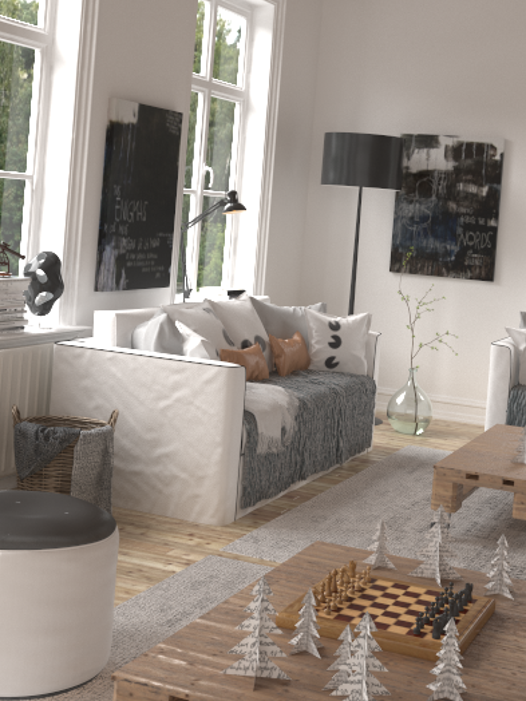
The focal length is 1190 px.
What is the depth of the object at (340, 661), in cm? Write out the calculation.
Endpoints: (349, 625), (325, 689)
Physical size ≈ 14.2 cm
Apparent size = sqrt((349 - 325)^2 + (689 - 625)^2) = 68 px
Depth = focal length * physical size / apparent size = 1190 * 14.2 / 68 = 248.5 cm
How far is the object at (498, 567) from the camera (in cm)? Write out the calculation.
Endpoints: (502, 534), (491, 595)
Physical size ≈ 16.4 cm
Apparent size = sqrt((502 - 491)^2 + (595 - 534)^2) = 62 px
Depth = focal length * physical size / apparent size = 1190 * 16.4 / 62 = 314.8 cm
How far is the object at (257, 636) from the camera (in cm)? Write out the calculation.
Endpoints: (263, 576), (255, 678)
Physical size ≈ 21.2 cm
Apparent size = sqrt((263 - 255)^2 + (678 - 576)^2) = 102 px
Depth = focal length * physical size / apparent size = 1190 * 21.2 / 102 = 247.3 cm
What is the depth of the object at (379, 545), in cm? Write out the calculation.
Endpoints: (378, 522), (389, 570)
Physical size ≈ 13.8 cm
Apparent size = sqrt((389 - 378)^2 + (570 - 522)^2) = 49 px
Depth = focal length * physical size / apparent size = 1190 * 13.8 / 49 = 335.1 cm
